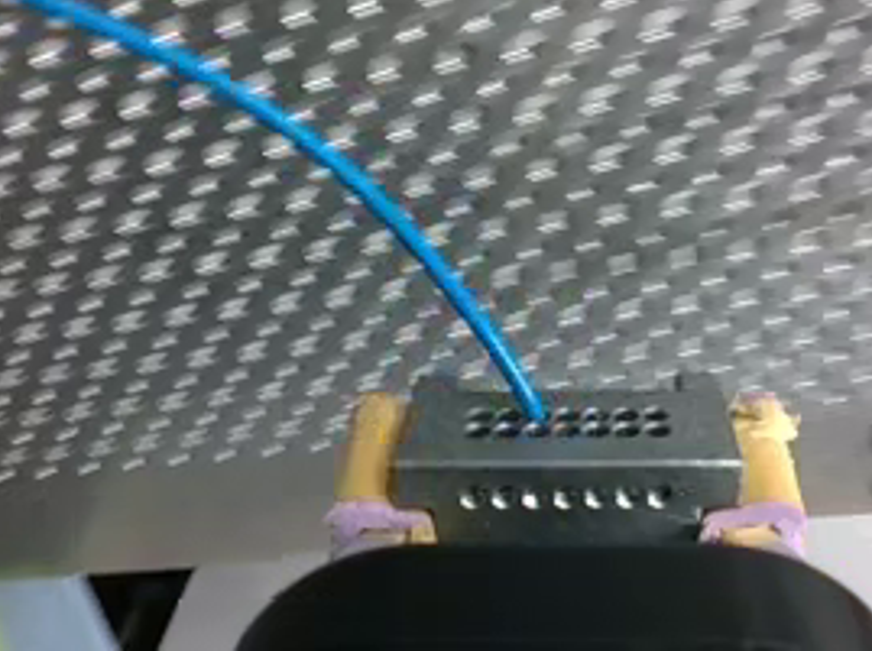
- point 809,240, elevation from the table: 0.0 inches
